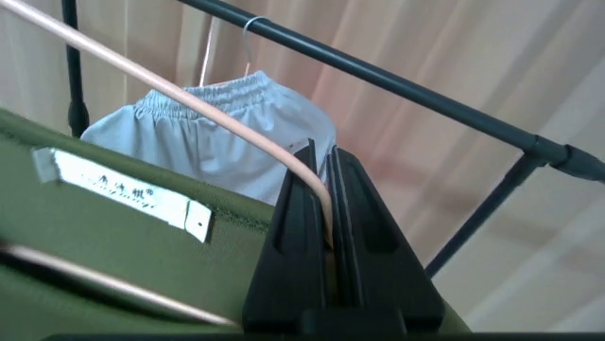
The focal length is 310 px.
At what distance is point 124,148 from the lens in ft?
1.275

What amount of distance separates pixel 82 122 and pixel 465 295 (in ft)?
3.501

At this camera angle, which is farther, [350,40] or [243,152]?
[350,40]

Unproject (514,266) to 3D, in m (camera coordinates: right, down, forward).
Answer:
(0.559, 0.245, 0.802)

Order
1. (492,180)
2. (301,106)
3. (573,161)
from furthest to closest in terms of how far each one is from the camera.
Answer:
1. (492,180)
2. (301,106)
3. (573,161)

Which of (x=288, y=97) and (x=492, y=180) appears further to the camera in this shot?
(x=492, y=180)

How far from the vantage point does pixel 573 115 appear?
59.0cm

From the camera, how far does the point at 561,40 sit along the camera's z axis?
544 mm

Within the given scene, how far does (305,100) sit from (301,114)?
0.076 ft

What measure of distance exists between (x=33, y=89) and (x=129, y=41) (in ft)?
1.331

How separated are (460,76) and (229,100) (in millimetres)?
471

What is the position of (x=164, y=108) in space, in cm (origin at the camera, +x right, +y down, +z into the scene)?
(-17.6, -8.3, 39.0)

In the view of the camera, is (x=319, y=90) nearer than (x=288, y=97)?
No

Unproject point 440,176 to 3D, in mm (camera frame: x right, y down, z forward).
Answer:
(338, 8, 746)

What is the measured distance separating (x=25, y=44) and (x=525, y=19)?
1.202 m

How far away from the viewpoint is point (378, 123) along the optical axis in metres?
0.728

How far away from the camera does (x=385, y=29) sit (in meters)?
0.615

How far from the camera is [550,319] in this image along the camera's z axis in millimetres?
847

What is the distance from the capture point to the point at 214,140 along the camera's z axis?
452 mm

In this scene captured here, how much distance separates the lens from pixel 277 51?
2.323 feet

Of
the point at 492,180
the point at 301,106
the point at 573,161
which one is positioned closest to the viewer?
the point at 573,161

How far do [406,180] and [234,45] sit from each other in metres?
0.534

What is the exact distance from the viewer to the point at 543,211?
709mm
